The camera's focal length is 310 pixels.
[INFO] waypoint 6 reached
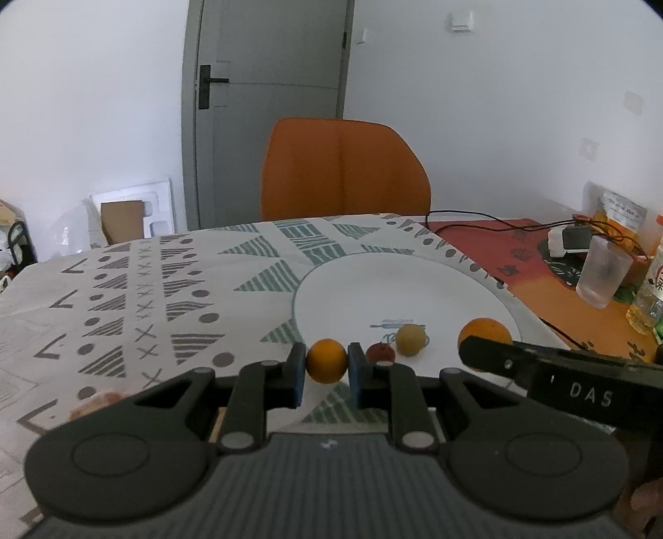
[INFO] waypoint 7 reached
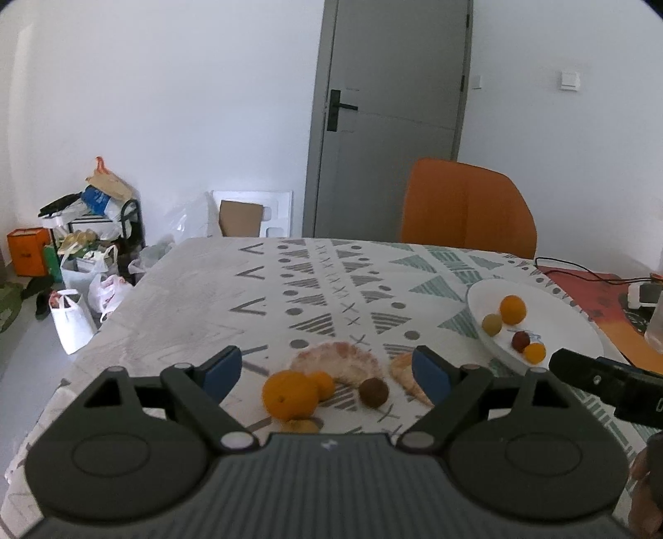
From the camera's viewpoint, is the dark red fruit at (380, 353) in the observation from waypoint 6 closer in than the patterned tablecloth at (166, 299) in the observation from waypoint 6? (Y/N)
Y
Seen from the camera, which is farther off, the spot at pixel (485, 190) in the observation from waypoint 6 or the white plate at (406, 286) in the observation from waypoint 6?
The spot at pixel (485, 190) in the observation from waypoint 6
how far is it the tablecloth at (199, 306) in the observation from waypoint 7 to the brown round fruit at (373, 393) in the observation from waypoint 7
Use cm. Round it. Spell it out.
Twenty-two centimetres
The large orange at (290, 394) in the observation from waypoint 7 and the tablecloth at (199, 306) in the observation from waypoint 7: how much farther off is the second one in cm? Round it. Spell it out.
Thirteen centimetres
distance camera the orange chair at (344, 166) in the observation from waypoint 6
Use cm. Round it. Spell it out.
Seventy-seven centimetres
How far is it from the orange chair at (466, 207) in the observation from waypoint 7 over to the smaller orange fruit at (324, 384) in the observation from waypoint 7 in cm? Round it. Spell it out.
Seventy-eight centimetres
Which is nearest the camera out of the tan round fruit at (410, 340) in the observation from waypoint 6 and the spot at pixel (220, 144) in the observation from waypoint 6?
The tan round fruit at (410, 340) in the observation from waypoint 6
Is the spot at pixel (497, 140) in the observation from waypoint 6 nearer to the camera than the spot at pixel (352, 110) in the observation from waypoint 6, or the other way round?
The spot at pixel (497, 140) in the observation from waypoint 6
